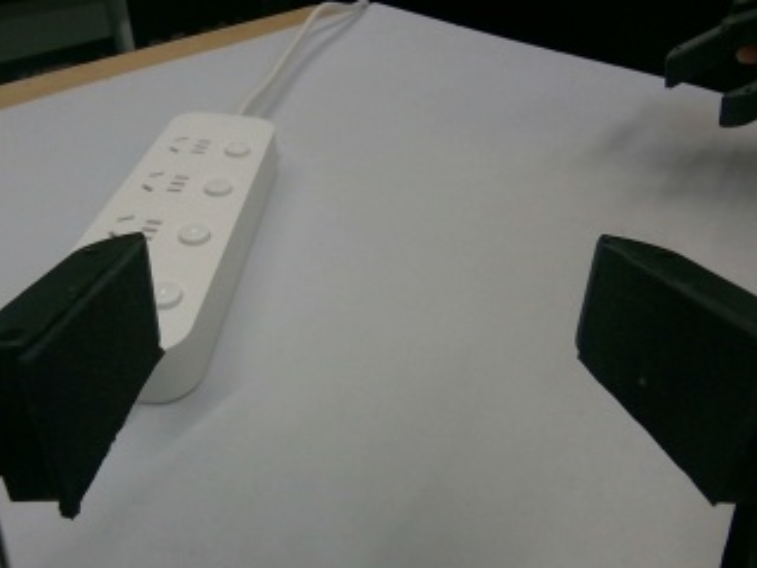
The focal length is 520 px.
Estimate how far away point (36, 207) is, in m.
0.308
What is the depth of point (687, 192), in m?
0.360
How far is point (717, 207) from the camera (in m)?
0.348
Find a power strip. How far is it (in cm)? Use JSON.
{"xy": [190, 197], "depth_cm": 26.7}
